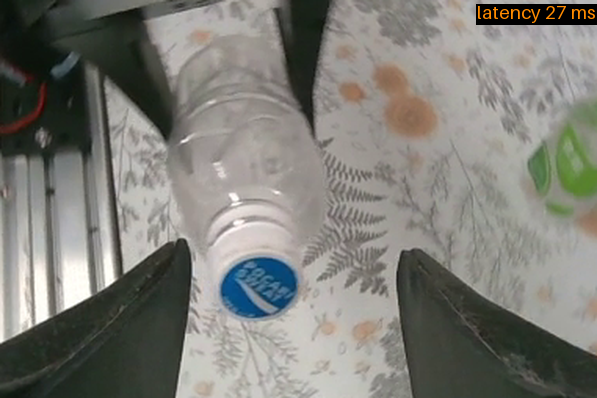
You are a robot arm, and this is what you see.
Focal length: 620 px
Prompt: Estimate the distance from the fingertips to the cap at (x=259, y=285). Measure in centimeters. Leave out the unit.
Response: 4.3

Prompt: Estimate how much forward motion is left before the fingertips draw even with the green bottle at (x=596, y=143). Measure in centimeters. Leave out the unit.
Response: 20.3

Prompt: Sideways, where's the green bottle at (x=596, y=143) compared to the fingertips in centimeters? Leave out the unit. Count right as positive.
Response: +19.8

